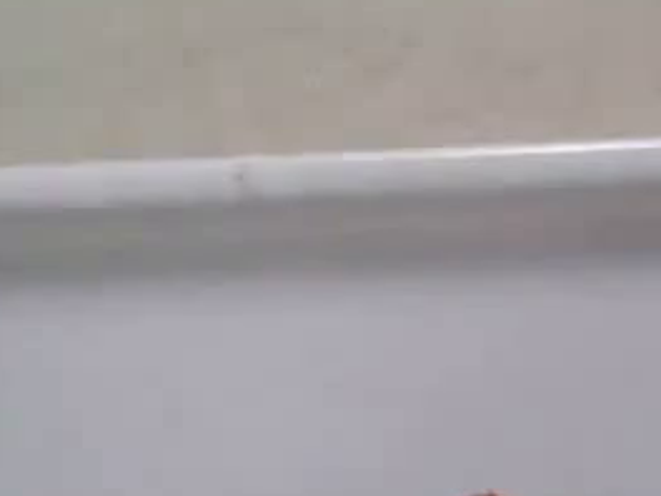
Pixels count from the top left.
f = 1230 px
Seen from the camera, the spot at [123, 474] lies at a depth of 21 cm.
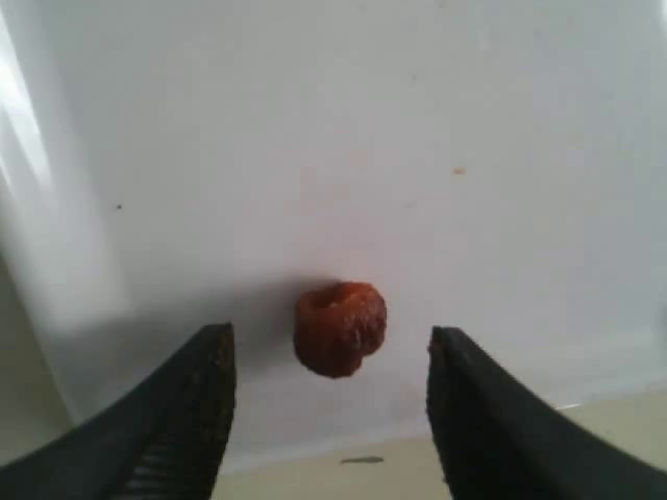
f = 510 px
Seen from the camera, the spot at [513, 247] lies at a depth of 14 cm.
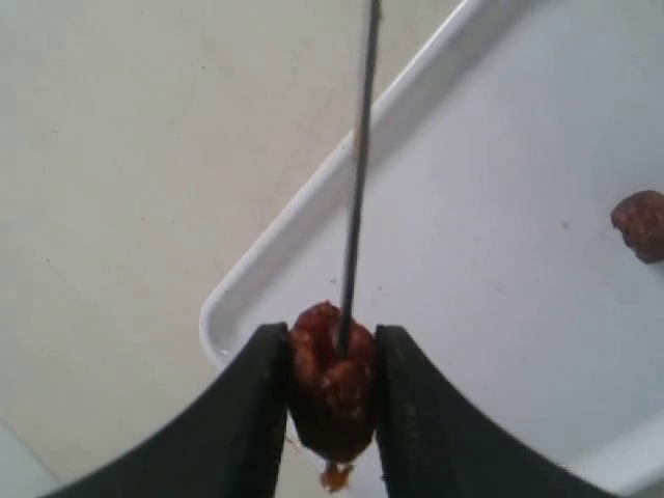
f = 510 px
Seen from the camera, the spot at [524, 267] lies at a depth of 22 cm.
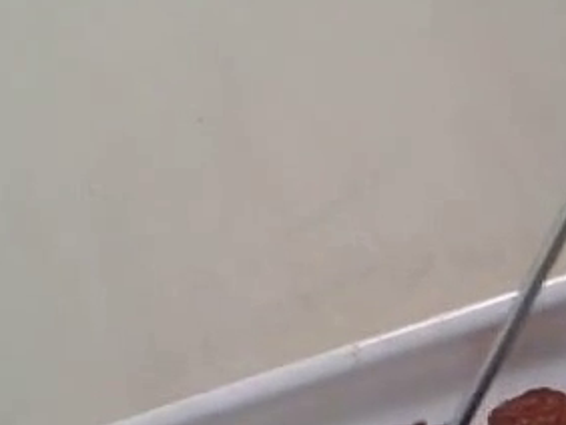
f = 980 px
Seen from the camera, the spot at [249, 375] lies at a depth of 28 cm.
